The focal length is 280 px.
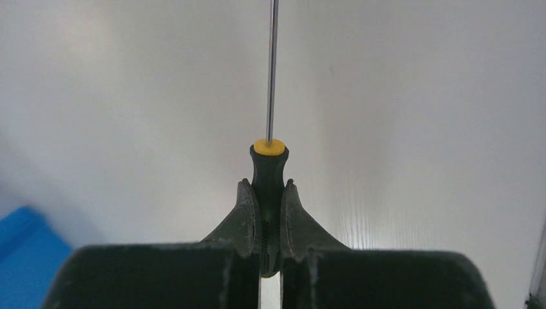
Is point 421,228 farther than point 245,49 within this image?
Yes

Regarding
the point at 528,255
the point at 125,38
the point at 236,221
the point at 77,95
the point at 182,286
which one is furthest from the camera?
the point at 528,255

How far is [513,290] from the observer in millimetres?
372

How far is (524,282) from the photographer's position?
14.38 inches

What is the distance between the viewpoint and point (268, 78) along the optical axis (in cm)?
25.1

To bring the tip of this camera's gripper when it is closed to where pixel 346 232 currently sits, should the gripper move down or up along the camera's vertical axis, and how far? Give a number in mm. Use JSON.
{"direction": "down", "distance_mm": 76}

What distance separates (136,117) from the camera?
0.881ft

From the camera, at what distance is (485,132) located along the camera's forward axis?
0.273 m

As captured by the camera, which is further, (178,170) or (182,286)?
(178,170)

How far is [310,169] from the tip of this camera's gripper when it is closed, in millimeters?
149

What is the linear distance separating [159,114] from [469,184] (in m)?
0.333

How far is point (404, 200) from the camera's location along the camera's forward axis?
31.0 cm

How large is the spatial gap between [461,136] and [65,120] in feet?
1.290

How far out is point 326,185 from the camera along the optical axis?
302 mm

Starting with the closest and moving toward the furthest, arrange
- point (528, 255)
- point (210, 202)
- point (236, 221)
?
1. point (236, 221)
2. point (210, 202)
3. point (528, 255)

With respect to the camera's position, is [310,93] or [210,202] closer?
[310,93]

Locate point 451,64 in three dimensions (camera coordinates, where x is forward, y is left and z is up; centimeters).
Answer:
(24.4, -15.6, 8.0)

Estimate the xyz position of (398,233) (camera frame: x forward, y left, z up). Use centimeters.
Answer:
(33.1, -14.8, -9.4)

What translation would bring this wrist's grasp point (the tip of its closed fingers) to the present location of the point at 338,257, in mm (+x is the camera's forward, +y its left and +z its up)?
(-116, -9, 4)

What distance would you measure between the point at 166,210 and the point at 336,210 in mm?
196

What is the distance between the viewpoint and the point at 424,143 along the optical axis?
0.279m

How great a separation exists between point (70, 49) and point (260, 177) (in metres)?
0.232

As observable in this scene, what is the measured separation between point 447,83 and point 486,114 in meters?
0.054

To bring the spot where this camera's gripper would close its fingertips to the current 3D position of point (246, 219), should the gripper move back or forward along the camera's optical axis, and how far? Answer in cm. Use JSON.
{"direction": "back", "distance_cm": 5.8}

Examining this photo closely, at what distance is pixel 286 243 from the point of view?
73 mm

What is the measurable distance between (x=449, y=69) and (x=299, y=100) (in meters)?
0.136

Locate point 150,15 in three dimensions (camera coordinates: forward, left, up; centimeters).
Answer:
(22.8, 10.4, 11.6)
